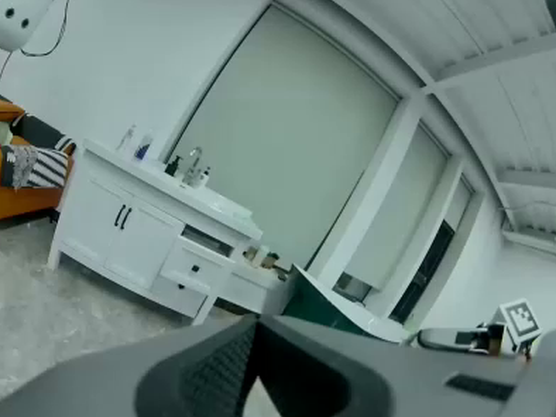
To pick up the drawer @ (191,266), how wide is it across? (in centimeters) Close to 27.3cm.
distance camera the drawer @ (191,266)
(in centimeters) I'd estimate 92.9cm.
